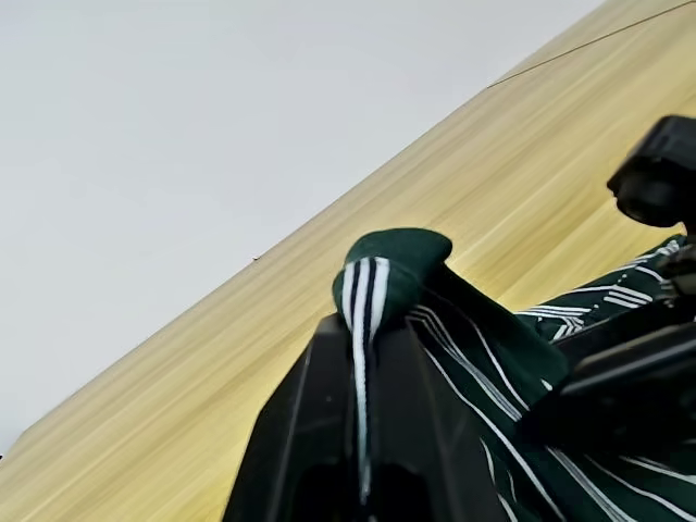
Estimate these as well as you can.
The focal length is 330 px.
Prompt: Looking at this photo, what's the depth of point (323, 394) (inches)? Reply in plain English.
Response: The depth of point (323, 394) is 2.5 in.

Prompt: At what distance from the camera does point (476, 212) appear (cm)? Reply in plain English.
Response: From the lens, point (476, 212) is about 42.4 cm away.

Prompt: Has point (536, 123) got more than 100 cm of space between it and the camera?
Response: nope

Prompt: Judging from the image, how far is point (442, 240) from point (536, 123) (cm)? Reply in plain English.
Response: Between point (442, 240) and point (536, 123), the distance is 56.7 cm.

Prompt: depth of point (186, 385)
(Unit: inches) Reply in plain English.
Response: Point (186, 385) is at a depth of 18.8 in.

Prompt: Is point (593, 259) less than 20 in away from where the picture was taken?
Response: yep

